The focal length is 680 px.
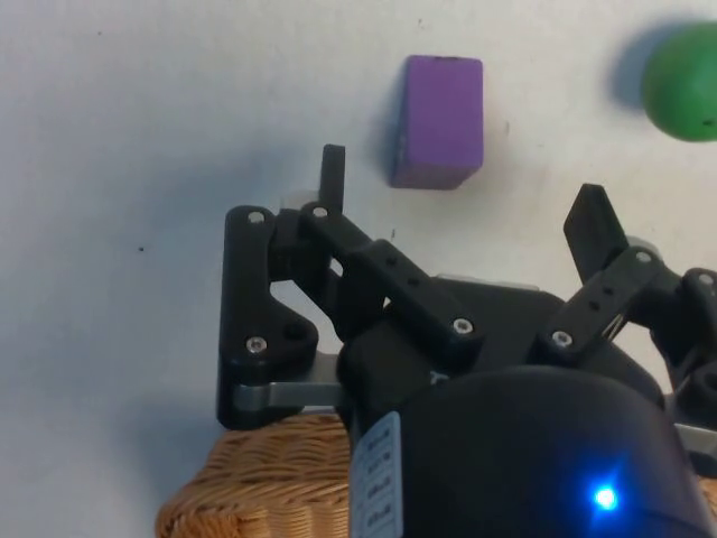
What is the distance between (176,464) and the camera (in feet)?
1.354

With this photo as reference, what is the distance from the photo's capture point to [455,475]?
0.105 m

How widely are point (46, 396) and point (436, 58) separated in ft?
0.877

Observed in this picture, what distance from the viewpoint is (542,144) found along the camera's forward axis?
0.928ft

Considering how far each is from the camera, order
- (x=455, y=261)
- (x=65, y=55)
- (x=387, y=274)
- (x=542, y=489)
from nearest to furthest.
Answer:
(x=542, y=489) < (x=387, y=274) < (x=65, y=55) < (x=455, y=261)

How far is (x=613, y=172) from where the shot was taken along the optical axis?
29.4 cm

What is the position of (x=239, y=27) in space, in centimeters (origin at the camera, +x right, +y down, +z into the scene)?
(-4.4, -9.1, 24.6)

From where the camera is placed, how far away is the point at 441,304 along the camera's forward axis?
14.2 centimetres

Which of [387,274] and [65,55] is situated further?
[65,55]

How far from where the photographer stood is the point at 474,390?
0.383 ft

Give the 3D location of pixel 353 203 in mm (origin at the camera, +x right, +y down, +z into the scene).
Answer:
(-3, -34, 297)

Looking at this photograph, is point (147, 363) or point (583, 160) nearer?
point (583, 160)

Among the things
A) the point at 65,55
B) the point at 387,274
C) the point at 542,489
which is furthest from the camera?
the point at 65,55

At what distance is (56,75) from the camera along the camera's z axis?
0.836ft

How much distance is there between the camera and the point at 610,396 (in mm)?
117

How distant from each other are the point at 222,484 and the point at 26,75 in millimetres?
196

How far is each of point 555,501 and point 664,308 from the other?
9.1 centimetres

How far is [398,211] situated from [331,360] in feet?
0.528

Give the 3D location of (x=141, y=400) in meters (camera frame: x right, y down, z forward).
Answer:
(-0.119, 0.065, 0.373)

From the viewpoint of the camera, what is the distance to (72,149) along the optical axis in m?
0.274

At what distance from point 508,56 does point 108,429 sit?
0.954 ft

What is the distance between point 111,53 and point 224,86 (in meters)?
0.041

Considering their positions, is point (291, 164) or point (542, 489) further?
point (291, 164)
